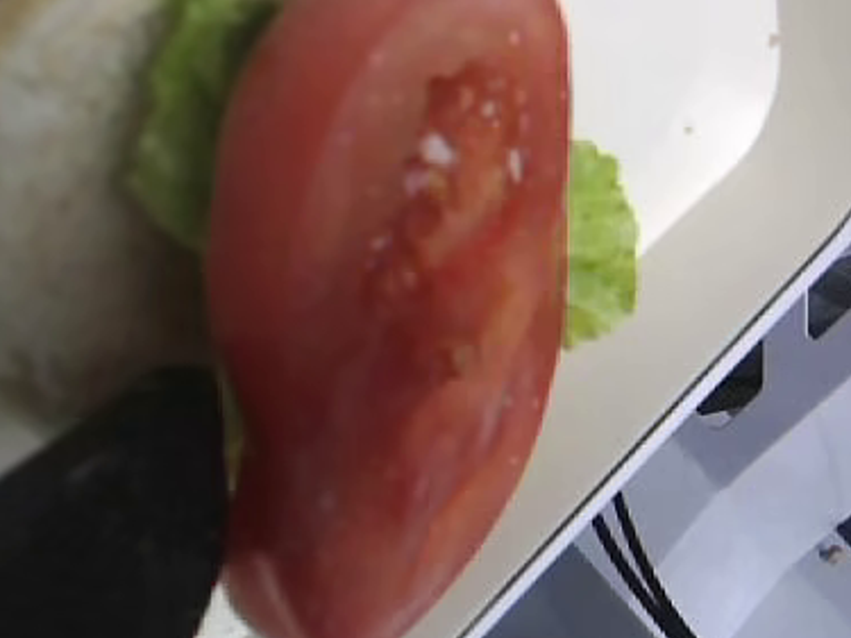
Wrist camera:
The distance from the fingertips to the red tomato slice is 3.0 cm.
